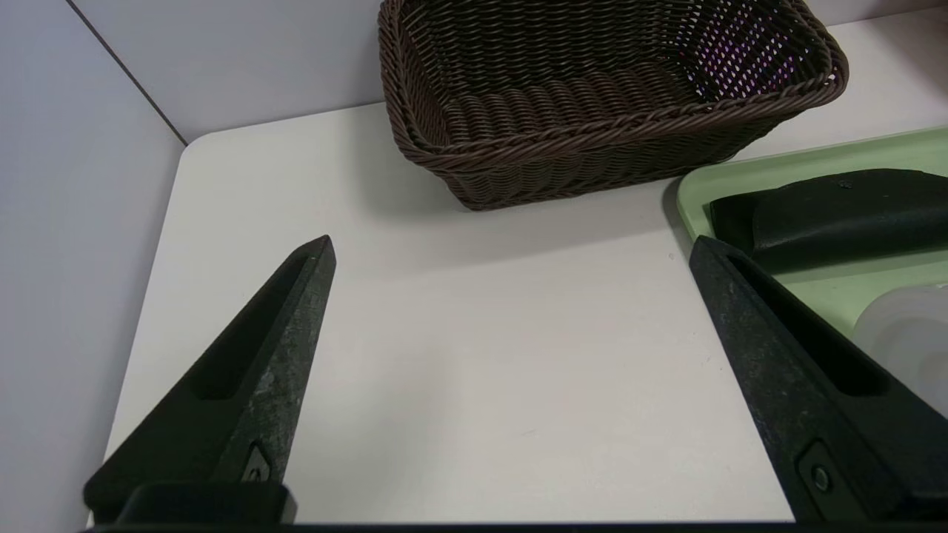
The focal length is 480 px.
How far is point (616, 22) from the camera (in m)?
0.423
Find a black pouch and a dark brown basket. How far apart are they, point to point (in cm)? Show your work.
Black pouch: at (863, 213), depth ≈ 31.3 cm
Dark brown basket: at (561, 98), depth ≈ 43.8 cm
Difference across the image ≈ 21.3 cm
Depth difference = 43.8 - 31.3 = 12.5 cm
Total distance = sqrt(difference across the image^2 + depth difference^2) = sqrt(21.3^2 + 12.5^2) = 24.7 cm
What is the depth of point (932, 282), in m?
0.319
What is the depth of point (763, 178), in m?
0.374
